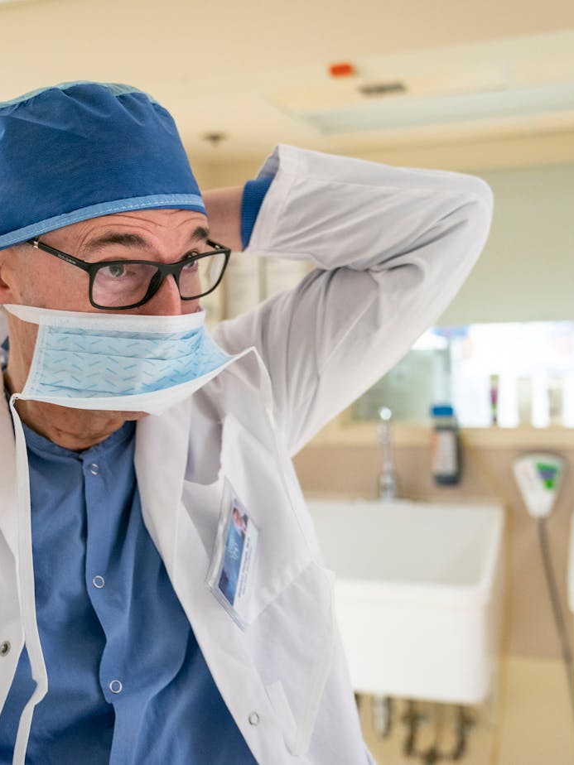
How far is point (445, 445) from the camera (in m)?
2.271
